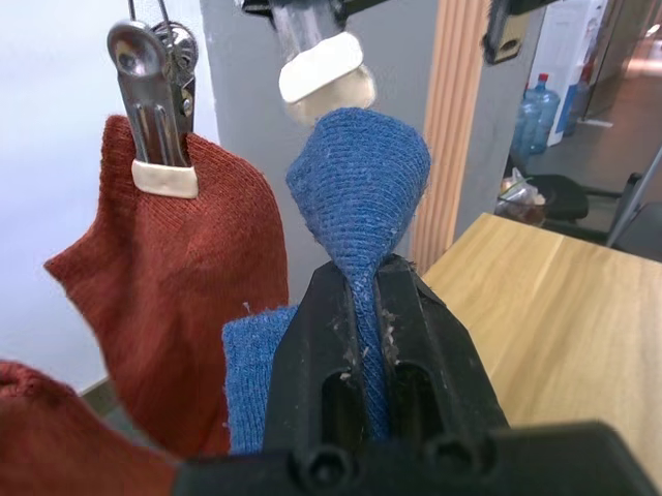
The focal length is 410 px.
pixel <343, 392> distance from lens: 0.063 meters
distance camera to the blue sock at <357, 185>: 0.093 meters
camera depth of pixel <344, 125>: 0.100 meters
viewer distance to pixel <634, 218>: 1.011 meters
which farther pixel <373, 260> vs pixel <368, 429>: Pixel <373, 260>
